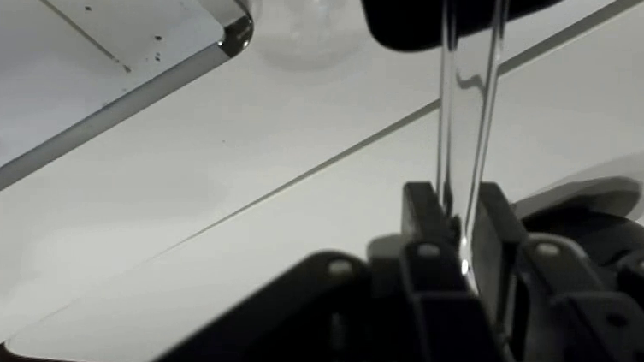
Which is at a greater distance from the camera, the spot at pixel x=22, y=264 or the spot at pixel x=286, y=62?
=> the spot at pixel x=22, y=264
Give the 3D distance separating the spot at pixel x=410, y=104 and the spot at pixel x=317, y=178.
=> around 3.5 in
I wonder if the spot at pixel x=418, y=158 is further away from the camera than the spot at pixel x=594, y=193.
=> no
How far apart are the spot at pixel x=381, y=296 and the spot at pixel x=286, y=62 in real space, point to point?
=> around 8.5 in
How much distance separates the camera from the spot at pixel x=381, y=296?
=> around 4.8 in
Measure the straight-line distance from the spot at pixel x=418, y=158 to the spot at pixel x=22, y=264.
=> around 10.9 in
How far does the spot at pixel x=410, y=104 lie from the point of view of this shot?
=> around 15.4 in
